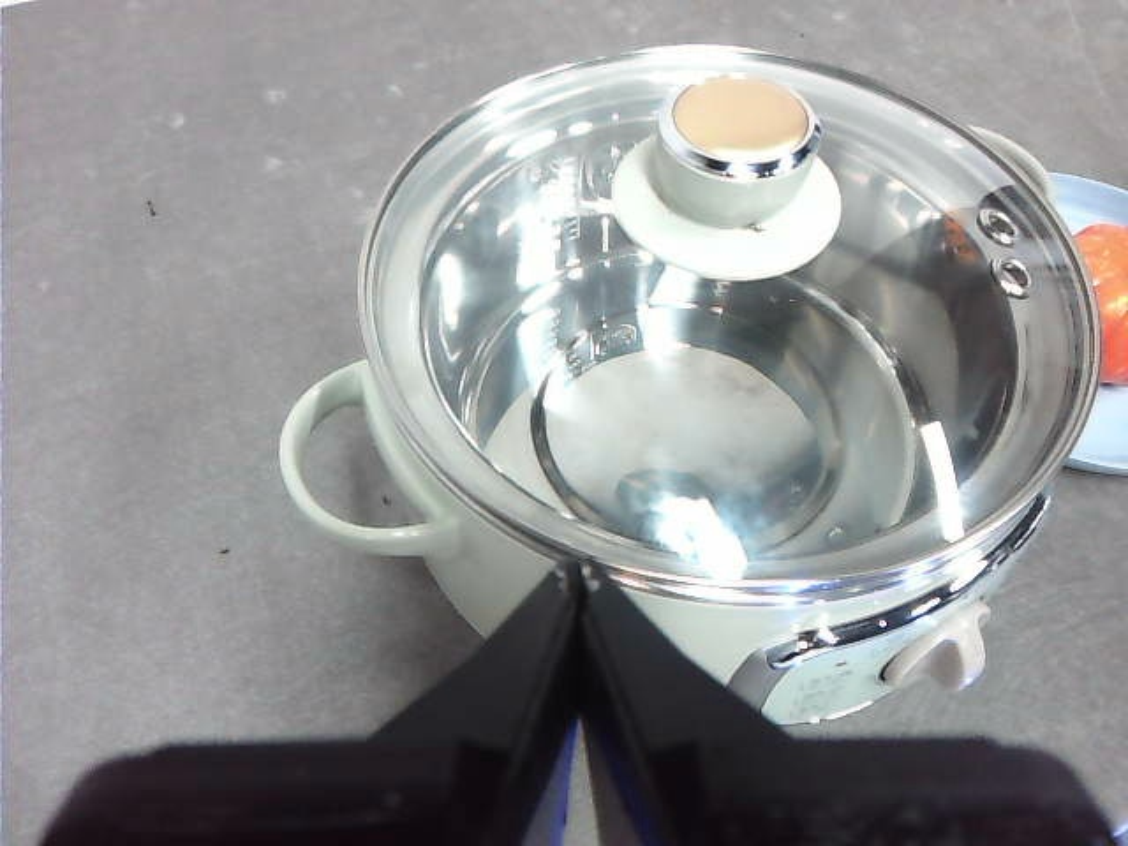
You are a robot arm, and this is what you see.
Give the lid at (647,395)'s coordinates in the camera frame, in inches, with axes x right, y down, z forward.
[1.2, -0.5, 14.2]

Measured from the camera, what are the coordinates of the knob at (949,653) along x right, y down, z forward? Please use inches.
[4.4, 2.7, 9.6]

